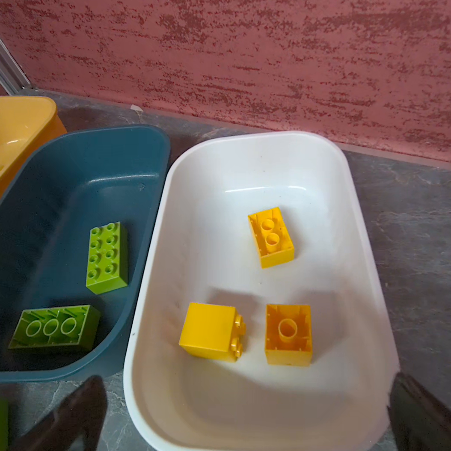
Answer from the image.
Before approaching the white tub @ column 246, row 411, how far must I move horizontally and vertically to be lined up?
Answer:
Right: 0 inches / down: 5 inches
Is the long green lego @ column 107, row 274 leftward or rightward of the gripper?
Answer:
Left
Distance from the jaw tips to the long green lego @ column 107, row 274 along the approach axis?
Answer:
Approx. 6 inches
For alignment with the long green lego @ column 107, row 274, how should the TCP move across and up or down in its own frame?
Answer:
Left: 5 inches / down: 3 inches
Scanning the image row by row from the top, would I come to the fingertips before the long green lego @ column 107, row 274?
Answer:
No
